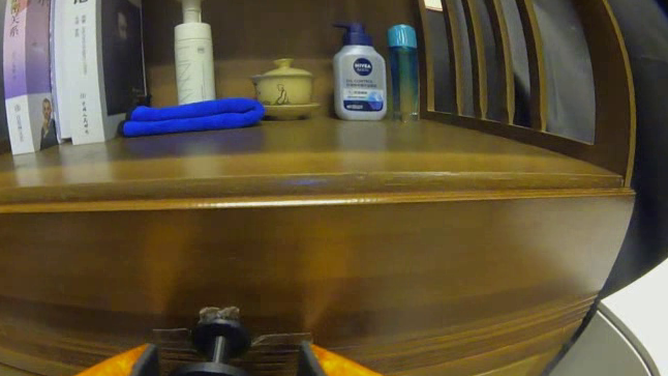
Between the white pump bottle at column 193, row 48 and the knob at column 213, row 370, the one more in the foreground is the knob.
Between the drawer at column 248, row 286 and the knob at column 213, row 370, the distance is 0.044m.
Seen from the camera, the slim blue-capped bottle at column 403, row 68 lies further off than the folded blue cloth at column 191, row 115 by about 0.108m.
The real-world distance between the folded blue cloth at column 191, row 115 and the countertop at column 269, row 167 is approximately 0.194m.
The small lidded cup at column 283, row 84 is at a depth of 0.371m.
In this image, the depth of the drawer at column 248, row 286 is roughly 0.132m.
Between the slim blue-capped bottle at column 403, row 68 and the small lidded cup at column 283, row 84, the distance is 0.155m.
